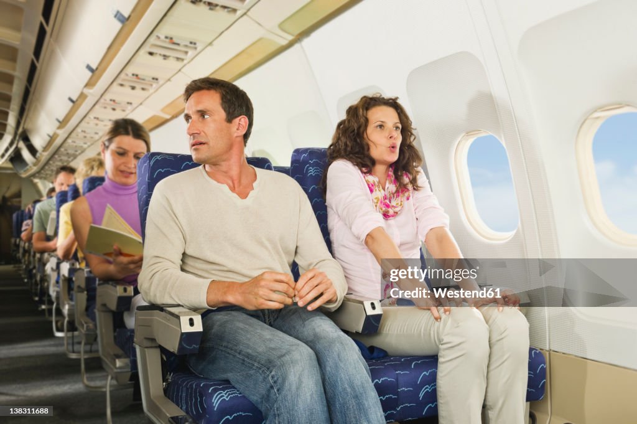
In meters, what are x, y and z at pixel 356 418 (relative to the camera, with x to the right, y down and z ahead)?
(0.12, 0.65, 1.76)

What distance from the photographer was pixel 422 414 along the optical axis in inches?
86.3

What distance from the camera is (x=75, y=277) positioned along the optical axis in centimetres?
386

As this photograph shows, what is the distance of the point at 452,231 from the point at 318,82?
176cm

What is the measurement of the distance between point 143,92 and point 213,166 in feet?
16.6

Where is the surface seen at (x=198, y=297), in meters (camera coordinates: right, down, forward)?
(-0.42, 0.30, 1.95)

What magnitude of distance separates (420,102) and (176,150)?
6037mm

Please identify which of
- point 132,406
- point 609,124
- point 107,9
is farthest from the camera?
point 107,9

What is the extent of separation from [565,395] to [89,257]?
2.91 meters

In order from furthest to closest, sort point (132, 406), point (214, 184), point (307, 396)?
point (132, 406) → point (214, 184) → point (307, 396)

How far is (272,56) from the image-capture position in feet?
16.5

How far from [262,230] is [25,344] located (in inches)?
179

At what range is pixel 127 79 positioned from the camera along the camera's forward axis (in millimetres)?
6426

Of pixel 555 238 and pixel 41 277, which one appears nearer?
pixel 555 238

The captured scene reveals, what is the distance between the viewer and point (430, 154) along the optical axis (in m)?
3.81

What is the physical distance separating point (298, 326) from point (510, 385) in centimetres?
89

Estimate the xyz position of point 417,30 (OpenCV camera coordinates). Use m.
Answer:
(0.61, -1.12, 3.46)

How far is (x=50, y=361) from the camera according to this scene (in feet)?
16.1

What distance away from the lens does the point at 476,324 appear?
2.18 metres

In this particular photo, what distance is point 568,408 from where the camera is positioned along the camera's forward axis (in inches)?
114

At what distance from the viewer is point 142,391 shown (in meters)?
2.11

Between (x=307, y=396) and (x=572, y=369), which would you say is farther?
(x=572, y=369)

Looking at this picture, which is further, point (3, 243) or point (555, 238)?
point (3, 243)
